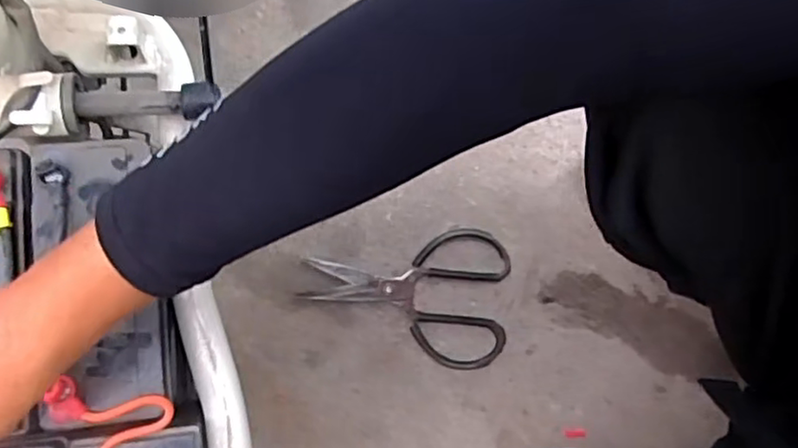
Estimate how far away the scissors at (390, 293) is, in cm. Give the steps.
Edge pixels: (303, 262), (510, 262)
True size across the view: about 21.7 cm
Size in pixels = 510 - 303 = 207 px
Focal length: about 650 px
Distance from the camera = focal length * true size / size in pixels = 650 * 21.7 / 207 = 68.1 cm
